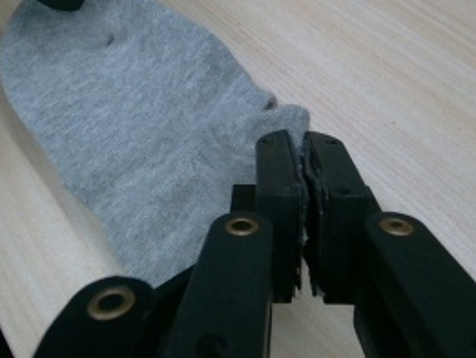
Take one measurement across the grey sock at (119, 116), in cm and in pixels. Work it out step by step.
Physical size ≈ 8.7 cm
Endpoints: (63, 183), (197, 27)
Apparent size = sqrt((197 - 63)^2 + (183 - 27)^2) = 206 px
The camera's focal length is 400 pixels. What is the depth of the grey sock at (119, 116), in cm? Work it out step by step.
Distance = focal length * physical size / apparent size = 400 * 8.7 / 206 = 16.9 cm
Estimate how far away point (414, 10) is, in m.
0.20
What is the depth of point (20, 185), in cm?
16.7
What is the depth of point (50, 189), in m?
0.17
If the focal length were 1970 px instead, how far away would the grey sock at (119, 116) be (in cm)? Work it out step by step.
Distance = focal length * physical size / apparent size = 1970 * 8.7 / 206 = 83.2 cm
